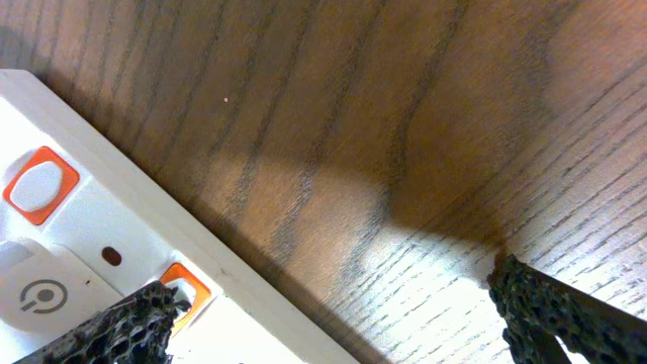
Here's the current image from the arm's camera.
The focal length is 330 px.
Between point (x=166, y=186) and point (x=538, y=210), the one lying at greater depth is point (x=166, y=186).
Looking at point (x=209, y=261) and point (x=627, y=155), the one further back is point (x=209, y=261).
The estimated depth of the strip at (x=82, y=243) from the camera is 10.1 cm.
